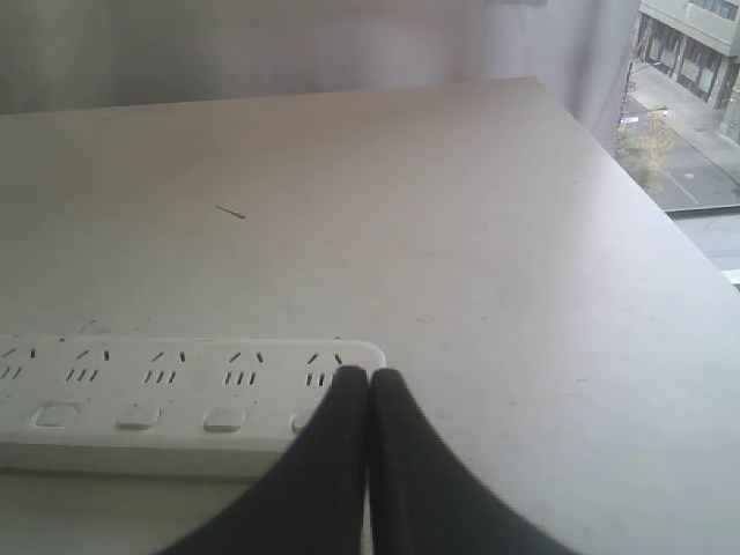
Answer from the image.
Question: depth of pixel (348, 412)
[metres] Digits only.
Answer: 0.095

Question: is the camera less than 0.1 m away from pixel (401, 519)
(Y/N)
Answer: Y

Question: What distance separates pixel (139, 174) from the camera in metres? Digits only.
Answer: 0.493

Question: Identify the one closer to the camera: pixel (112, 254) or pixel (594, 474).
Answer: pixel (594, 474)

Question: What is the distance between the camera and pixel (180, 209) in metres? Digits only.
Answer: 0.443

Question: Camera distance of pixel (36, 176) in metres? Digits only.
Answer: 0.495

